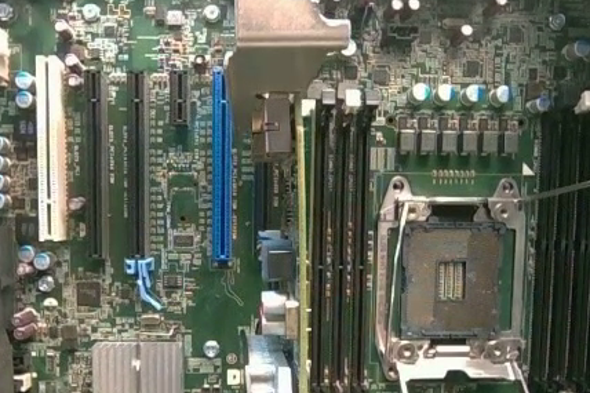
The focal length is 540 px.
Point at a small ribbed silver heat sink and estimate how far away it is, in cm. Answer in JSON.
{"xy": [135, 382], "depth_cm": 27.1}
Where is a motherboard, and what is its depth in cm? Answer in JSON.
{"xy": [149, 321], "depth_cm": 27.2}
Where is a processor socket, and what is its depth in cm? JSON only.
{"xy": [448, 275], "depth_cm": 27.4}
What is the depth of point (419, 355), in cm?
27.5
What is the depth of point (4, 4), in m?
0.26
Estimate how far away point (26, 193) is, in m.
0.27
